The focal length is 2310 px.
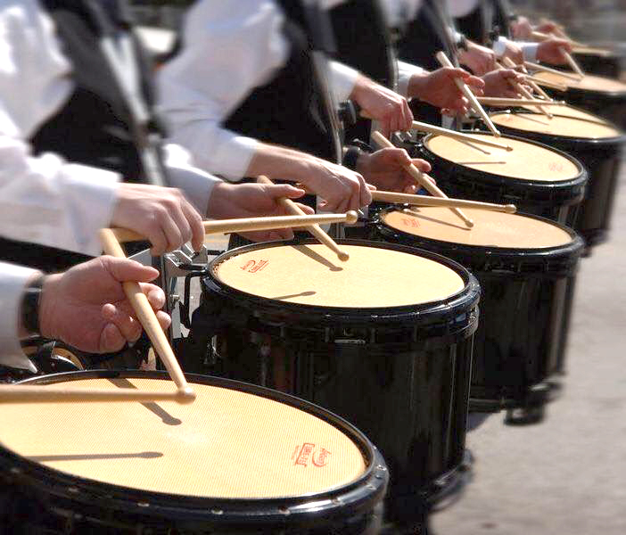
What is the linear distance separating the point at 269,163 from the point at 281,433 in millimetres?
2179

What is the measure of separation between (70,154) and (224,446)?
1282 millimetres

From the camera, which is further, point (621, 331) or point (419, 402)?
point (621, 331)

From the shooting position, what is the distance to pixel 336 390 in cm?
413

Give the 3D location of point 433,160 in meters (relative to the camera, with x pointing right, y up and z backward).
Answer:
(0.37, 0.33, -7.00)

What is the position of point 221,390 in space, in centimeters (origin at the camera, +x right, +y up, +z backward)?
(-14, -18, -343)

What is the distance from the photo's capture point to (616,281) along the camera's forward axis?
1174 cm

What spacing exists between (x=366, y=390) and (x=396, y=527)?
1.18 feet

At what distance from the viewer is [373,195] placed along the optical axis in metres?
5.46

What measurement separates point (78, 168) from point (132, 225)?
28 centimetres

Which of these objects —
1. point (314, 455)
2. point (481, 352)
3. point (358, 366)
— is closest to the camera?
point (314, 455)

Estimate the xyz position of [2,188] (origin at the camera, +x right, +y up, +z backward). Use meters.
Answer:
(-0.52, 0.13, -3.85)

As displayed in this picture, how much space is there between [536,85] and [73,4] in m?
6.76

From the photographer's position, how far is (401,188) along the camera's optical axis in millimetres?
6160

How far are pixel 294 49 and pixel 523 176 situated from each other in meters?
1.42

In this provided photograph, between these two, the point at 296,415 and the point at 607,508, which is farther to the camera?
the point at 607,508

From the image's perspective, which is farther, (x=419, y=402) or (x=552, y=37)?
(x=552, y=37)

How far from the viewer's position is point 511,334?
5.63 m

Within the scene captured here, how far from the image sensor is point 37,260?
4148mm

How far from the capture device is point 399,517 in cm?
437

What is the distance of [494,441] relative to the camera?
7504 millimetres

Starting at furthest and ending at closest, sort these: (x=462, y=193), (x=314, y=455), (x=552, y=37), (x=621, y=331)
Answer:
(x=552, y=37) → (x=621, y=331) → (x=462, y=193) → (x=314, y=455)

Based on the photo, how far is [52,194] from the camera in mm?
3900
